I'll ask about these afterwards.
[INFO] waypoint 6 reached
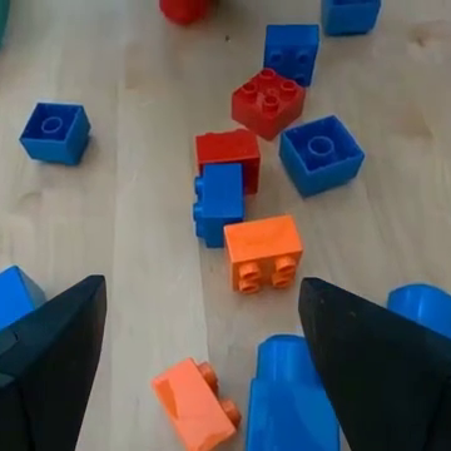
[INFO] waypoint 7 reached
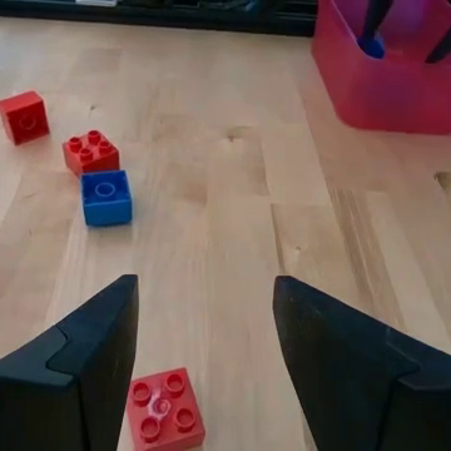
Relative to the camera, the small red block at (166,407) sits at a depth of 18 centimeters.
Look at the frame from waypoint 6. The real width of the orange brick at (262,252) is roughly 3 centimeters.
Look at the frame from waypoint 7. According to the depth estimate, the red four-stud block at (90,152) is 30 centimeters from the camera.
